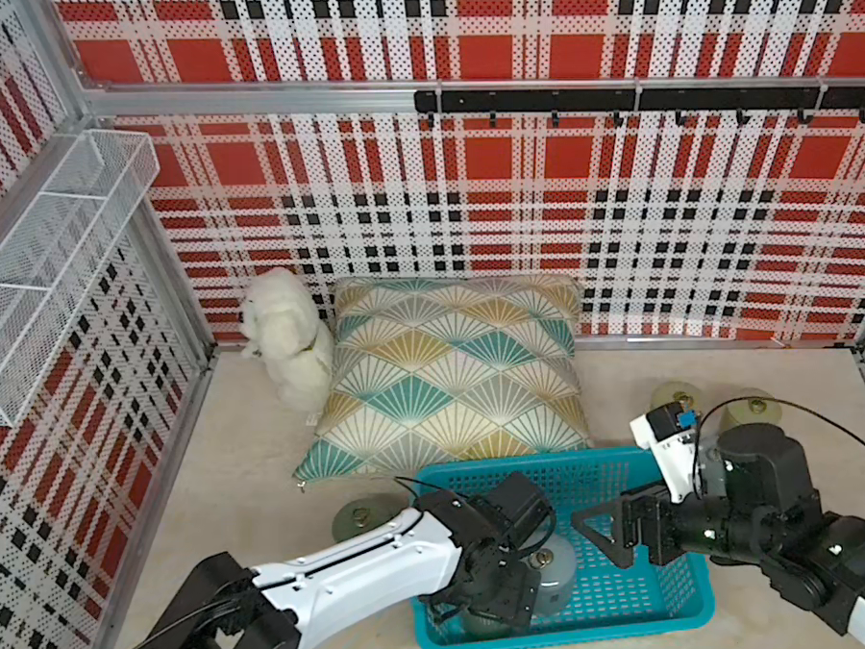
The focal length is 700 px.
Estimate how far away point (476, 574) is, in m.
0.64
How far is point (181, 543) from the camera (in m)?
1.00
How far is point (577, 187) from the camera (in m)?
1.06
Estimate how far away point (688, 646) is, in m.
0.90
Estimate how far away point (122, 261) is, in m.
1.05
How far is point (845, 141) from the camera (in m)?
0.99
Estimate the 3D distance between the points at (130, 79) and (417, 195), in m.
0.40
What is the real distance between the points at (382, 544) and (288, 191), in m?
0.69
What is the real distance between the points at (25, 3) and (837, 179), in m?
1.08
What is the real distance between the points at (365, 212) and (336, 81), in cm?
21.2
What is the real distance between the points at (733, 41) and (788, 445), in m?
0.59
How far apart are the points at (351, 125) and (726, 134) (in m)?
0.52
